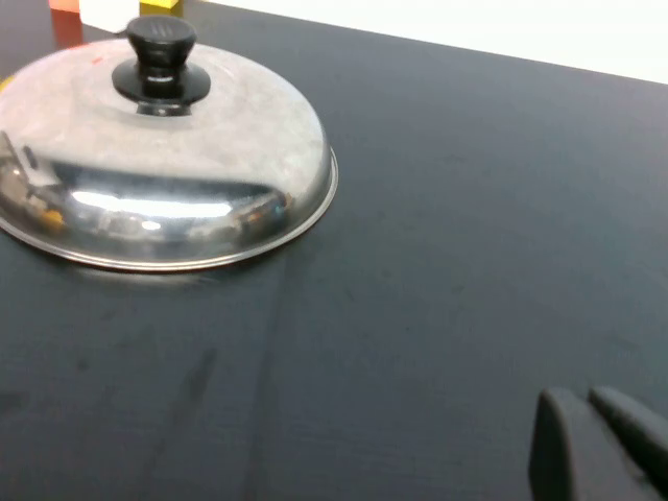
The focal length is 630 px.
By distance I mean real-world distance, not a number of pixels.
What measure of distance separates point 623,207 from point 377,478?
301 millimetres

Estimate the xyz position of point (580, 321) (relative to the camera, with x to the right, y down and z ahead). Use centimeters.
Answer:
(13.9, 3.2, 35.7)

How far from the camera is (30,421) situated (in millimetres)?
253

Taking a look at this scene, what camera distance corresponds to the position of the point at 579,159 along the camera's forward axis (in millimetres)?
499

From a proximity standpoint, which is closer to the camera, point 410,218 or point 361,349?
point 361,349

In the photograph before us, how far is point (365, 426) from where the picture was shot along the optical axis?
0.280 meters

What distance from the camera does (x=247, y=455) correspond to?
0.259 metres

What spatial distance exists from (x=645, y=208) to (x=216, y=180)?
0.314 metres

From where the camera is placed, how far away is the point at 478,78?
0.578 metres

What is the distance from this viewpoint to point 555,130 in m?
0.528

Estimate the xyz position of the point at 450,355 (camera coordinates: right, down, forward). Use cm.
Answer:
(6.0, 4.6, 32.1)

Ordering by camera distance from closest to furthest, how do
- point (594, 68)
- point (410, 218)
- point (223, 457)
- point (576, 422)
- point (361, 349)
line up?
point (576, 422) < point (223, 457) < point (361, 349) < point (410, 218) < point (594, 68)

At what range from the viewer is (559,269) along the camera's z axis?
0.390m

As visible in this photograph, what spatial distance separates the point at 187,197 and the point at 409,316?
0.132 meters

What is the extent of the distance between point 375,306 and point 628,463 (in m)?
0.249

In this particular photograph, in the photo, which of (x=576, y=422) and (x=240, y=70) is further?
(x=240, y=70)

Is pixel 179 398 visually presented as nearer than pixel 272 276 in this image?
Yes

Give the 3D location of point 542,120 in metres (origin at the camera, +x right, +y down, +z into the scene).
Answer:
(0.177, -0.121, 0.538)

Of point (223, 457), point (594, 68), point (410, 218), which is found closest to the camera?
point (223, 457)

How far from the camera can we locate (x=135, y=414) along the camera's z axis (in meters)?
0.264

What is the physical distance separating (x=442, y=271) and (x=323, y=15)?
351 millimetres

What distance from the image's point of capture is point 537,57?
641mm

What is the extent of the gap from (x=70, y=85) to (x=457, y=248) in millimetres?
245
